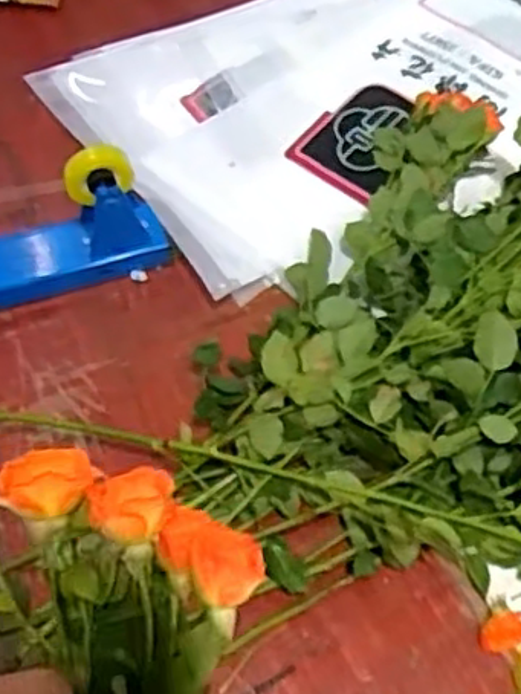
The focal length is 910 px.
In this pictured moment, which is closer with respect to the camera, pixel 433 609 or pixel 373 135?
pixel 433 609

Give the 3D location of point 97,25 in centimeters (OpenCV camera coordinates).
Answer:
(-19.4, -38.1, 105.4)

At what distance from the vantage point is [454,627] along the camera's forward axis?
69.6cm

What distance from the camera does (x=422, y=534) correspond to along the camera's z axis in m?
0.656

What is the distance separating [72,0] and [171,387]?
53.5 cm

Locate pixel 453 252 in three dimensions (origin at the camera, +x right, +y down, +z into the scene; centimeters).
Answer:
(16.3, -8.0, 77.1)

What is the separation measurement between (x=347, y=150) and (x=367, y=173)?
0.113ft

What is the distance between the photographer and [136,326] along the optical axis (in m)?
0.836

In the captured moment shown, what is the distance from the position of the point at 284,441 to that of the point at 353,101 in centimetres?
40.3

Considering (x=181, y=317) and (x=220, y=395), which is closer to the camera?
(x=220, y=395)

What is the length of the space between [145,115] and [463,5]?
37.5 cm

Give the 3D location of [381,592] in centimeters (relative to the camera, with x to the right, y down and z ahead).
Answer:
(9.2, 18.6, 71.7)

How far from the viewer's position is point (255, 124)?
36.81 inches

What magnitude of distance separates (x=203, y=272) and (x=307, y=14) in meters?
0.361

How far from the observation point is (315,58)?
0.974 m

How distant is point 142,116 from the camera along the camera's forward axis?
97.8 cm

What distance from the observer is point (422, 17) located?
3.236 feet

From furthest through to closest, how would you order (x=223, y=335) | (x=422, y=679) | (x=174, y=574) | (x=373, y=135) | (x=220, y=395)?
(x=373, y=135), (x=223, y=335), (x=220, y=395), (x=422, y=679), (x=174, y=574)

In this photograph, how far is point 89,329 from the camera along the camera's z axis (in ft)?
2.769

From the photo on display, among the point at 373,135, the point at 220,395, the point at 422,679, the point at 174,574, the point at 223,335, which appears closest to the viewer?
the point at 174,574

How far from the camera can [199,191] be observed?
2.965ft

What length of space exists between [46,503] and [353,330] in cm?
48.4

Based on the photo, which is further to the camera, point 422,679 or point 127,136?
point 127,136
